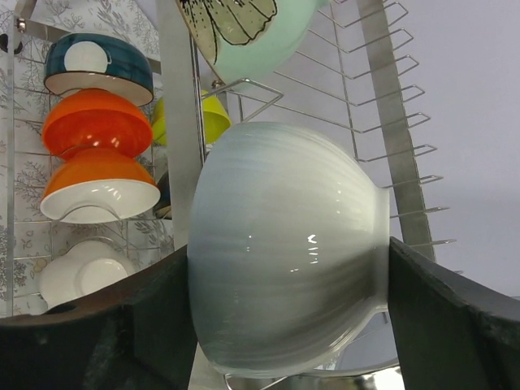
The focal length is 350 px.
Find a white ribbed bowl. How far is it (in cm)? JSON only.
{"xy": [291, 244], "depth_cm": 11.7}
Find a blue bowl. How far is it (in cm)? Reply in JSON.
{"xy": [97, 61], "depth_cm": 37.0}
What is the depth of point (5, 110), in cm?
41.4
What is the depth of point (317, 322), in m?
0.120
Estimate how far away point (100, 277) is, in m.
0.371
